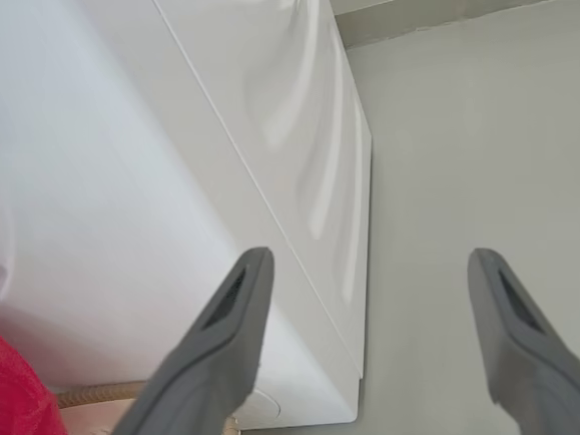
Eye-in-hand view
> distance from camera to the point at [281, 162]?
13.6 in.
> The point at [382, 350] — depth?
19.3 in.
> Estimate the distance between the camera and the point at [140, 354].
14.9 in.
> The point at [558, 114]: less than 20 in from camera?
No.
> Is distance camera to the point at [292, 324] smaller than 30 in?
Yes.
> how far away is the point at [382, 350] from the point at [281, 162]
9.6 in.
> How far into the scene is the point at [59, 322], counting from the camera?
14.0 in.
> The point at [492, 216] — depth?
21.5 in.
